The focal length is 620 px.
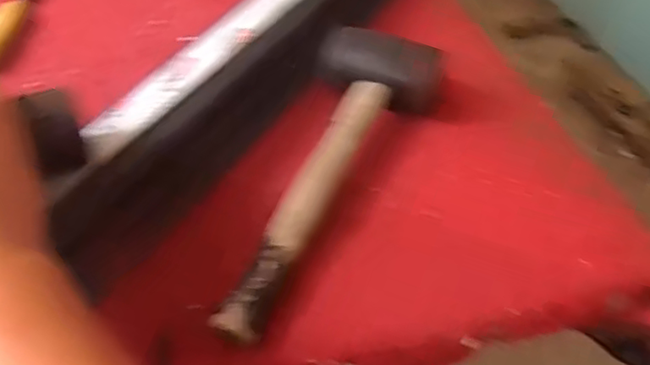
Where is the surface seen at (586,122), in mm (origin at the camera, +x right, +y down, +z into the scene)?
(873, -199, 2061)

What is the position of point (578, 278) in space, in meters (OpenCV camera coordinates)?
(0.180, 0.068, 0.440)

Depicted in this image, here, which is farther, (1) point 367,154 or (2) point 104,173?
(1) point 367,154

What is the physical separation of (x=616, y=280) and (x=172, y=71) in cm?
36.9

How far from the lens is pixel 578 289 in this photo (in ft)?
1.428

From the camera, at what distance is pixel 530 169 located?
0.511 metres

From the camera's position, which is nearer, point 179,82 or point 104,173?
point 104,173

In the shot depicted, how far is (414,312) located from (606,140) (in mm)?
1789

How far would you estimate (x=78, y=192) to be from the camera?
403mm

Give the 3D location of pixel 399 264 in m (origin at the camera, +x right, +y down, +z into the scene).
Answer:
(0.053, 0.058, 0.442)

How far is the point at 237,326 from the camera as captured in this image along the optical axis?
0.387m

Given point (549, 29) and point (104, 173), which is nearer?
point (104, 173)

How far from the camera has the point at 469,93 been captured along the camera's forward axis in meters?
0.576

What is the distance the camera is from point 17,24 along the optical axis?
0.635 meters

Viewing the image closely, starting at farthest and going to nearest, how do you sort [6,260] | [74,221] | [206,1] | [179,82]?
[206,1], [179,82], [74,221], [6,260]

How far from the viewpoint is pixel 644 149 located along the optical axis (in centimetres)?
186.0

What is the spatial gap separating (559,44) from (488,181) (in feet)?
5.978

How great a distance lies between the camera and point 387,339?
15.99 inches

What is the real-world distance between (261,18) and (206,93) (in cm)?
10.8

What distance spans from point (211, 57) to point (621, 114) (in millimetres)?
1773

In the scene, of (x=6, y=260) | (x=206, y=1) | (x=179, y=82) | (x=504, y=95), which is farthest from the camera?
(x=206, y=1)

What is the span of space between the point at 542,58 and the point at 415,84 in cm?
179.9

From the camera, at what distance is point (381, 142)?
0.531 m
